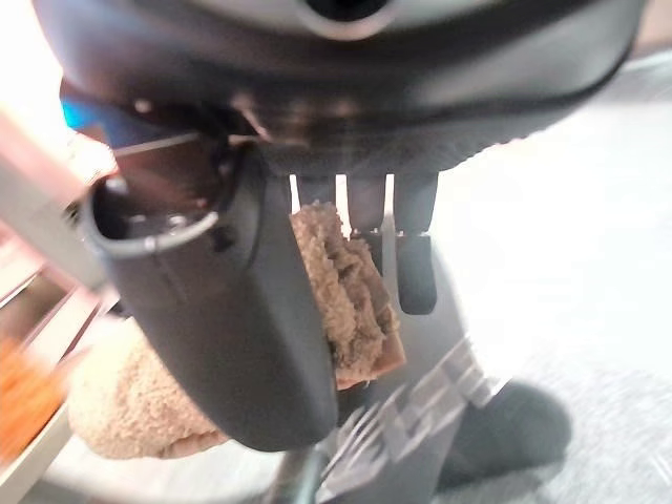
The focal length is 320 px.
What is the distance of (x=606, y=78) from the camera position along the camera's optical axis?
5.1 centimetres

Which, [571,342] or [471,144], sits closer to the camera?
[471,144]

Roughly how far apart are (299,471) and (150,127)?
12.1cm

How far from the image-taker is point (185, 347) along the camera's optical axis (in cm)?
6.8

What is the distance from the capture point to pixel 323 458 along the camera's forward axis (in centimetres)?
13.4

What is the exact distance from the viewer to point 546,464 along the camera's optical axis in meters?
0.128

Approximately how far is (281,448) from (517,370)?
0.400 feet

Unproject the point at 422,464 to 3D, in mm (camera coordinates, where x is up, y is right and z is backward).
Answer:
(-94, 41, -149)

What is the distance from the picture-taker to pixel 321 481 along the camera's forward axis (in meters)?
0.130

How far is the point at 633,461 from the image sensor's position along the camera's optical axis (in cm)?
11.6

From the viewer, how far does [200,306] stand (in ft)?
0.200

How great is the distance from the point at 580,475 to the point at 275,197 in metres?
0.150

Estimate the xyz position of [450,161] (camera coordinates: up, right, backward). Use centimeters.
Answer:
(2.3, 2.7, -7.3)

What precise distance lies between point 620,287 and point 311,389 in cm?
19.0

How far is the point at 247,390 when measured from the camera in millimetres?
77

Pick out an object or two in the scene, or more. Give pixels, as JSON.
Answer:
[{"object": "cloth", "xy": [347, 305]}]

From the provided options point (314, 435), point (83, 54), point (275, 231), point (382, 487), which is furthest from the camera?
point (382, 487)

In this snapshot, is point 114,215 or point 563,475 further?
point 563,475
